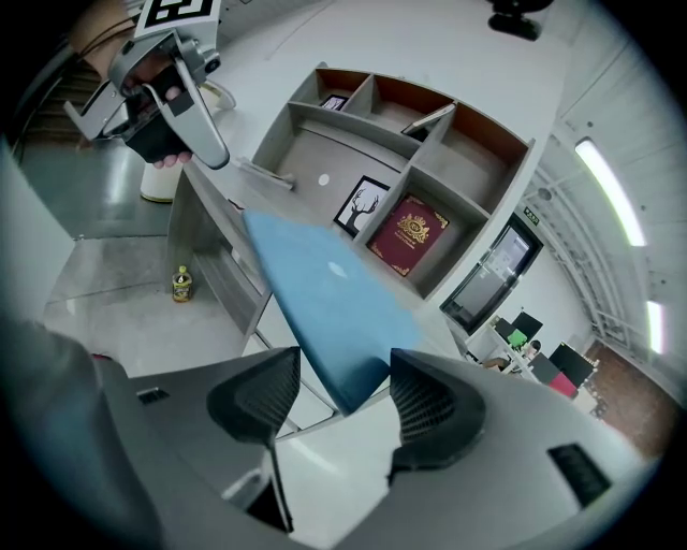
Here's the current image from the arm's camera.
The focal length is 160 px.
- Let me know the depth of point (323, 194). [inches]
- 24.3 in
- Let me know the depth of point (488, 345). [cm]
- 241.0 cm
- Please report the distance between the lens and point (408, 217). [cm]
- 46.9 cm
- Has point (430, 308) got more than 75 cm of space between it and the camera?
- no
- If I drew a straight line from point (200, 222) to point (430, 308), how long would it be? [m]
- 0.918 m
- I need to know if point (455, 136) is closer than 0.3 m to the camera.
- no
